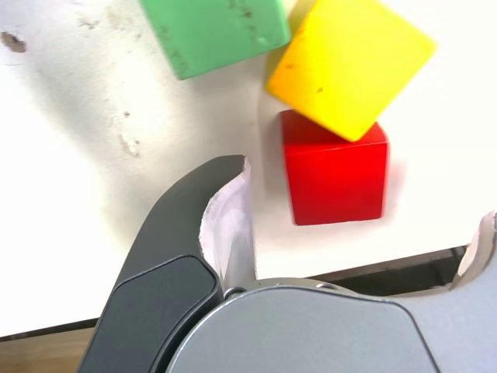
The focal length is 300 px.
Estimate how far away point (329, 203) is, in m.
0.134
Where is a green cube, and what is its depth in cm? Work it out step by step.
Pixel: (213, 32)
Opposite edges: (158, 39), (289, 39)
Size in the image = 289 − 158 = 131 px
True size ≈ 4.1 cm
Distance = focal length × true size / size in the image = 300 × 4.1 / 131 = 9.4 cm
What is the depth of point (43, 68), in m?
0.144
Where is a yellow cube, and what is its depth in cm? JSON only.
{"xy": [349, 66], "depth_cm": 9.7}
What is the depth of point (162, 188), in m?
0.185
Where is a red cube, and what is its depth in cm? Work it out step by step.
Pixel: (335, 175)
Opposite edges: (285, 169), (388, 160)
Size in the image = √((388 − 285)² + (169 − 160)²) = 103 px
True size ≈ 4.0 cm
Distance = focal length × true size / size in the image = 300 × 4.0 / 103 = 11.7 cm
